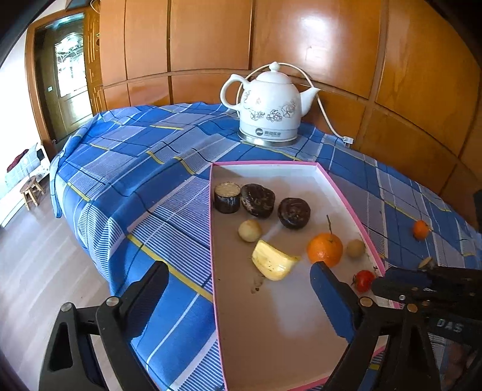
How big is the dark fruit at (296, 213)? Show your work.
Real size ≈ 4.2 cm
Endpoints: (277, 213), (310, 213)
Size in pixels = 310 - 277 = 33 px
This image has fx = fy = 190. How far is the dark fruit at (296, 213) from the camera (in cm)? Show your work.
Depth = focal length * real size / size in pixels = 190 * 4.2 / 33 = 24.2 cm
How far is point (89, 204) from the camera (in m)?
0.239
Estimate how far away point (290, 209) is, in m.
0.225
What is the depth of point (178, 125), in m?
0.492
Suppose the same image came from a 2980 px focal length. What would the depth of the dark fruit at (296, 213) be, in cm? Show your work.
Depth = focal length * real size / size in pixels = 2980 * 4.2 / 33 = 379.3 cm
